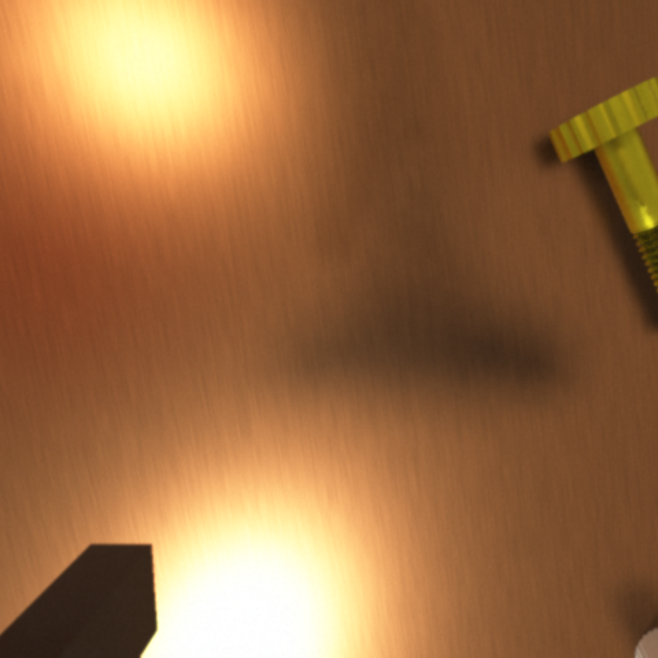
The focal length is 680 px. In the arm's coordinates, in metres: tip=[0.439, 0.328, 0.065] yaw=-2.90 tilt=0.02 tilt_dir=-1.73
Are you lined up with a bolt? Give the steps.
Bolt: at (646, 204)
Going straight down, the gripper lands at: (424, 439)
Error right in the picture ≈ 0.054 m
Error up in the picture ≈ 0.066 m
Picture right, in the arm's axes = (cos(yaw), sin(yaw)) = (cos(-2.90), sin(-2.90)) = (-0.971, -0.239)
Picture up, in the arm's axes = (-sin(yaw), cos(yaw)) = (0.239, -0.971)
Move = error right × picture right + error up × picture up = 0.054 × (-0.971, -0.239) + 0.066 × (0.239, -0.971) = (-0.037, -0.077) m
Goal = tip + move = (0.439, 0.328) + (-0.037, -0.077) = (0.402, 0.251) m
Length of the move = √((-0.037)² + (-0.077)²) = 0.085 m
Lined up (within 0.02 m)? 0.085 ≥ 0.02, so no
